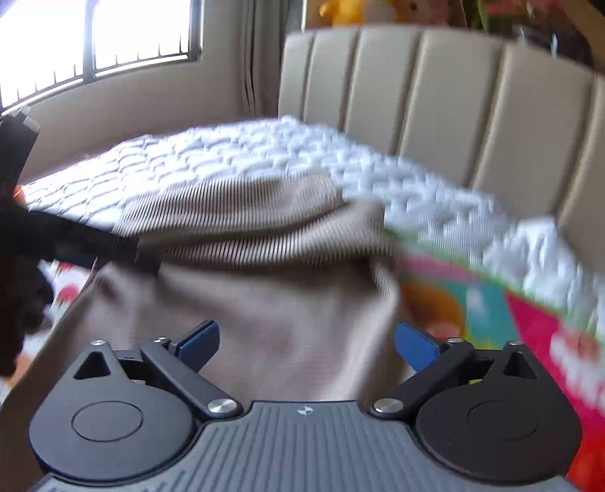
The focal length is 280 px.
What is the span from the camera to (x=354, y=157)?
1.818ft

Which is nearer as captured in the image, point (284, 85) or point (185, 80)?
point (284, 85)

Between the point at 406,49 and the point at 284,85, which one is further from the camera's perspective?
the point at 284,85

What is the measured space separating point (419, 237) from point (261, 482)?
0.32 meters

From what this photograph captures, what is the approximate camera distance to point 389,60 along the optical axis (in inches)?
19.81

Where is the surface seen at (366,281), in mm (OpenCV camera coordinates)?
(51, 21, 235)

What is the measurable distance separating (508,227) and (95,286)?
560 mm

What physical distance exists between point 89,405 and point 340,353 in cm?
16.4

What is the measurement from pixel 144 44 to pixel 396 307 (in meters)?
1.76

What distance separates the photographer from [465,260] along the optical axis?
29.2cm

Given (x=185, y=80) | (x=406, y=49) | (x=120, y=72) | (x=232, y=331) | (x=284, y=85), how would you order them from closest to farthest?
1. (x=232, y=331)
2. (x=406, y=49)
3. (x=284, y=85)
4. (x=120, y=72)
5. (x=185, y=80)

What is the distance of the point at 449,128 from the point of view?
460 millimetres

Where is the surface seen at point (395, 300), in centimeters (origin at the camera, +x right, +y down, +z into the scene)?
(7.0, 3.3, 21.2)

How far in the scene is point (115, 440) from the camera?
38mm

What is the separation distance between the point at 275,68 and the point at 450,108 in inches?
53.95

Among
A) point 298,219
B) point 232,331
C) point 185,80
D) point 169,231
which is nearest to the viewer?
point 232,331

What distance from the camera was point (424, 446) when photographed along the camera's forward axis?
43mm

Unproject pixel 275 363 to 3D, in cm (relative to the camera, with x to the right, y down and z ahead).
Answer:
(-2.1, 7.2, 18.2)

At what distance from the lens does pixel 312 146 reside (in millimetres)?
602

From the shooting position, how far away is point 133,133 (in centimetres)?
120.6

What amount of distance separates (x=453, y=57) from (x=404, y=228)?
15.12 inches

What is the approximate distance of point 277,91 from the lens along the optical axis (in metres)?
1.51

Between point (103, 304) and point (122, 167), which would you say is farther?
point (122, 167)
